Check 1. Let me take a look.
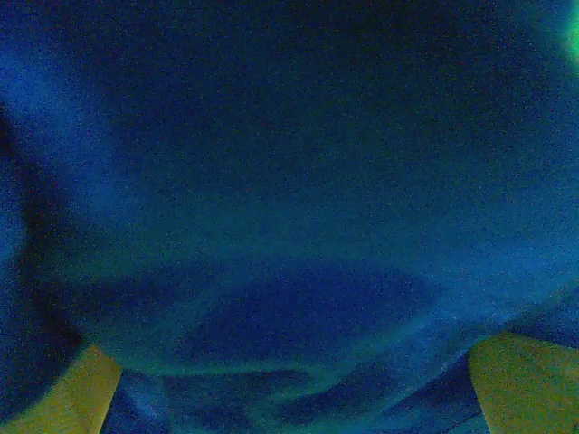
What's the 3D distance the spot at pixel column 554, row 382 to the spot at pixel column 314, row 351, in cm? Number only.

4.6

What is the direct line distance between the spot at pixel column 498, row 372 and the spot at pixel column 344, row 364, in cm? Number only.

3.6

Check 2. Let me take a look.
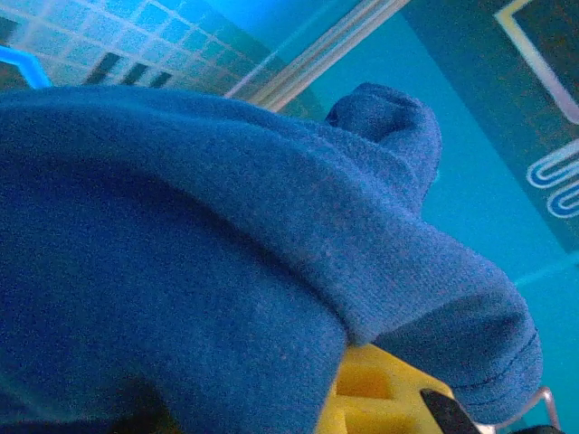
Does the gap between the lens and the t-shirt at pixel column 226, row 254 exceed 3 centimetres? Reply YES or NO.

YES

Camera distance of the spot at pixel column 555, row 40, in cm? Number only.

49.9

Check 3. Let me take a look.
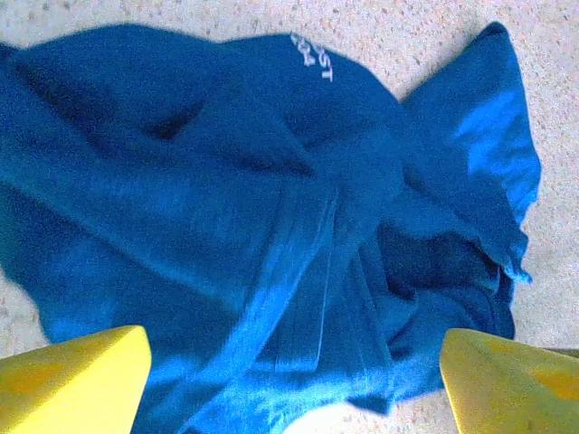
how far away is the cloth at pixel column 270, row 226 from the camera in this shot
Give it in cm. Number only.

11.9

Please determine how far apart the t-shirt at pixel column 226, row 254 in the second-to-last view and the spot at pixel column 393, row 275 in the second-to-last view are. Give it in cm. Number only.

3.2

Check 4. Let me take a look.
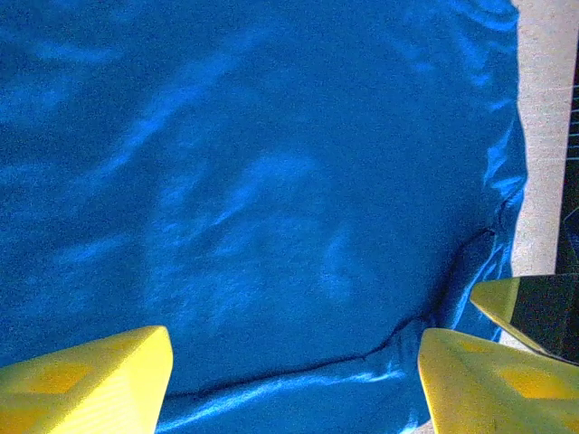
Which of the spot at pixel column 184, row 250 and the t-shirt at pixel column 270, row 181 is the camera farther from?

t-shirt at pixel column 270, row 181

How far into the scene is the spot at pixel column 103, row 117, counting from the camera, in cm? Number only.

14.5

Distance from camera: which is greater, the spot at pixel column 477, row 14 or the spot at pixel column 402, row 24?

spot at pixel column 477, row 14

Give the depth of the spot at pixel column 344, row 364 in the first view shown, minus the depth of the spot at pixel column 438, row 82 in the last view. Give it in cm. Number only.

-21.2

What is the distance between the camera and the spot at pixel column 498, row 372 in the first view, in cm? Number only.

8.1

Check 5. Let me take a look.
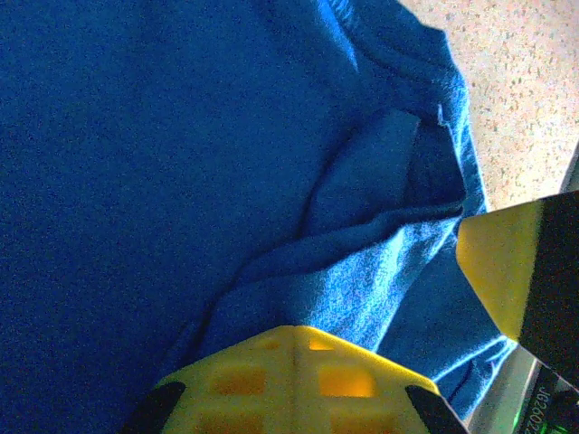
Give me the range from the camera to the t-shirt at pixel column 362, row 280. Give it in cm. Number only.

10.6

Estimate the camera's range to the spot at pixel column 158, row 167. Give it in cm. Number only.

9.4

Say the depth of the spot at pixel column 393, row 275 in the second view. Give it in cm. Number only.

6.8

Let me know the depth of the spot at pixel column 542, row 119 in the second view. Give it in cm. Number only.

52.0

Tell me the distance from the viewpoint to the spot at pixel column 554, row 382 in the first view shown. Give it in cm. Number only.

6.5

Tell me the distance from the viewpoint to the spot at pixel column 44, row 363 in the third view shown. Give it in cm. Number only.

7.1

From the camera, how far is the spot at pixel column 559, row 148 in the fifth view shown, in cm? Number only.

22.6

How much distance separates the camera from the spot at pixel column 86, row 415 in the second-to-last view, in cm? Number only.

5.8

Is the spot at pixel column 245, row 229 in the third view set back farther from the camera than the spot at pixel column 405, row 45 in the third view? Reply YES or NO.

NO

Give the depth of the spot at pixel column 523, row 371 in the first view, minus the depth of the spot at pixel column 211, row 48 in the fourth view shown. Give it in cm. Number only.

-9.8

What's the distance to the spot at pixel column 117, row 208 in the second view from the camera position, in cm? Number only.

6.1

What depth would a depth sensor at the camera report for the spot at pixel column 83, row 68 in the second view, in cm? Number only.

38.3

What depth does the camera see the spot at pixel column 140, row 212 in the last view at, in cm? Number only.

9.3

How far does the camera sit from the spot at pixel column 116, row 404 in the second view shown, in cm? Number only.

5.5

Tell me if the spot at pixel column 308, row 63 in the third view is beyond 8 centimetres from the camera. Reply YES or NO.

YES

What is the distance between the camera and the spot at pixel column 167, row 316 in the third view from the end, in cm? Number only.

12.0

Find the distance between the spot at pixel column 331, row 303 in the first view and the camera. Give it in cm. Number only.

7.3

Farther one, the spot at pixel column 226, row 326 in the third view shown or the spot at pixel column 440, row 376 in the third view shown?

spot at pixel column 440, row 376 in the third view shown

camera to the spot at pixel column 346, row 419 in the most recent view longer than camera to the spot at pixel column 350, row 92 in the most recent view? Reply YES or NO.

NO

